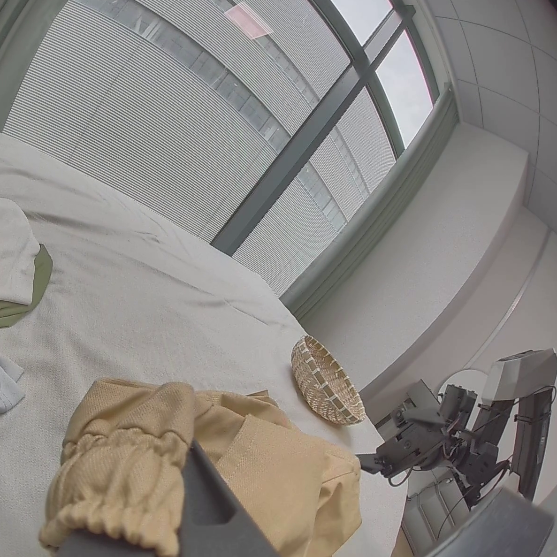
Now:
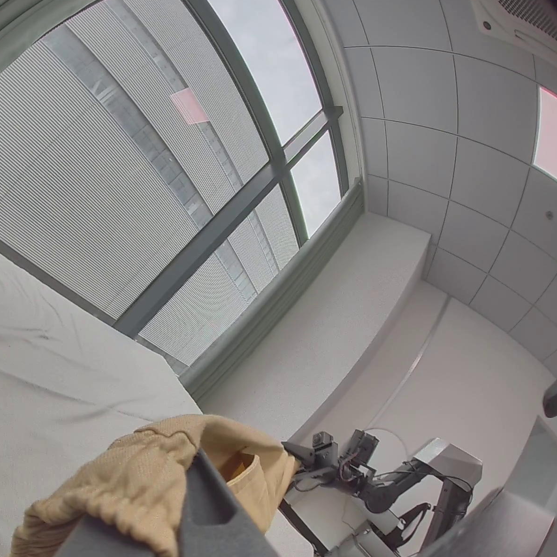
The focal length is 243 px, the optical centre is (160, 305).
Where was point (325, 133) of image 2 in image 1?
[402, 34]
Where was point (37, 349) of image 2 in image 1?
[152, 247]
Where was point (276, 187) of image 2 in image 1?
[361, 93]
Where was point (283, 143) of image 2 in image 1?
[362, 43]
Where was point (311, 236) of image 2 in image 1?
[405, 150]
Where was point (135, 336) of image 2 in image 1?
[231, 256]
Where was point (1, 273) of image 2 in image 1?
[101, 192]
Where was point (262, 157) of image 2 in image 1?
[339, 64]
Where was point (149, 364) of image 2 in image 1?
[250, 279]
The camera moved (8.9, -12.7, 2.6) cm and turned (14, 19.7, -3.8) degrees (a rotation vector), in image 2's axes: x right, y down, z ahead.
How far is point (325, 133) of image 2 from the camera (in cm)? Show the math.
Same point in image 1: (402, 34)
Lens distortion: too large to triangulate
Depth by eye: about 155.2 cm
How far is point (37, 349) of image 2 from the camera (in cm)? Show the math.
Same point in image 1: (152, 247)
Lens distortion: too large to triangulate
Depth by eye: about 60.2 cm
